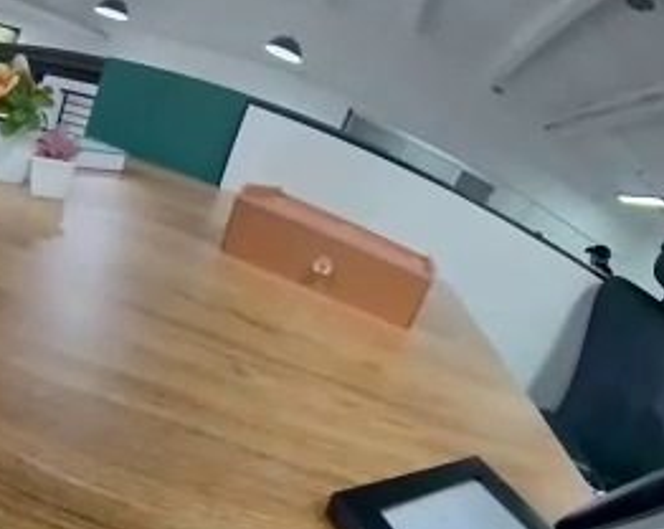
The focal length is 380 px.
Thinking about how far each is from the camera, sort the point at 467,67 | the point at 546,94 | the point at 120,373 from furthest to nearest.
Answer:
1. the point at 467,67
2. the point at 546,94
3. the point at 120,373

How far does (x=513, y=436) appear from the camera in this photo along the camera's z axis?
275 millimetres

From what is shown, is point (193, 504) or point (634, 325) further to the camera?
point (634, 325)

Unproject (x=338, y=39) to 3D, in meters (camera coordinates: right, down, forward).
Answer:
(-0.028, -3.381, 5.805)

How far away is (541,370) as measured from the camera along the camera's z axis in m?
0.972

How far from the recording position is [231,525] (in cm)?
12.8

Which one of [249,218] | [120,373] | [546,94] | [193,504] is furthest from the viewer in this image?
[546,94]

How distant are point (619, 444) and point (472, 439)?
92.9cm

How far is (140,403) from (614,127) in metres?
6.048

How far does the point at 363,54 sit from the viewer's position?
580.4 centimetres

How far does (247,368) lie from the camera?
0.812ft

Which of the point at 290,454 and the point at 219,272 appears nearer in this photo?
the point at 290,454

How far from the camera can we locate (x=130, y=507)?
12.2 cm

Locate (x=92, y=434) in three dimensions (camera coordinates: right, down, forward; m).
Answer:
(-0.109, 0.066, 0.151)

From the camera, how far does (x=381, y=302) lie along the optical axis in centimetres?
44.5

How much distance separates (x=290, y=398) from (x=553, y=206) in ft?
21.350

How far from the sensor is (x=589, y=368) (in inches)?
32.98

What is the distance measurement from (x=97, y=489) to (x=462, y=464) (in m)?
0.187

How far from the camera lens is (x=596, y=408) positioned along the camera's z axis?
0.812 meters

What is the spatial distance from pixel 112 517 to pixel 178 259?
304mm

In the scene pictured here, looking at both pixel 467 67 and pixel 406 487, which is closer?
pixel 406 487

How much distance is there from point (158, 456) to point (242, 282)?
25.2 centimetres

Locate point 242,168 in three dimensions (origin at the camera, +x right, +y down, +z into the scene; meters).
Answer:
(-0.210, -0.226, 0.948)
